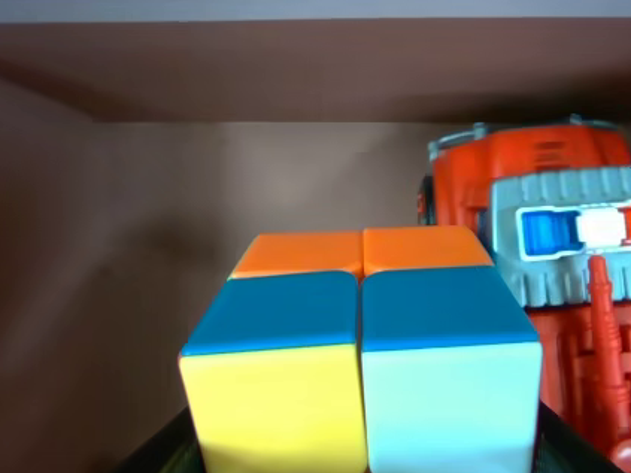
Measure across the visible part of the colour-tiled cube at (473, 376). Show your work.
Actual size ≈ 2.4 cm
Edges: (363, 378), (539, 375)
Size in pixels = √((539 - 363)² + (378 - 375)²) = 176 px
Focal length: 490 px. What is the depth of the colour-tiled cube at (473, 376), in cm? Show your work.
Distance = focal length × actual size / size in pixels = 490 × 2.4 / 176 = 6.7 cm
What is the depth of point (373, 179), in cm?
17.3
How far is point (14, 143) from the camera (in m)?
0.139
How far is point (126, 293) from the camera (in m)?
0.176
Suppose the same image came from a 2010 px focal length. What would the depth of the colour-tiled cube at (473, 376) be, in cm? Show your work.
Distance = focal length × actual size / size in pixels = 2010 × 2.4 / 176 = 27.4 cm
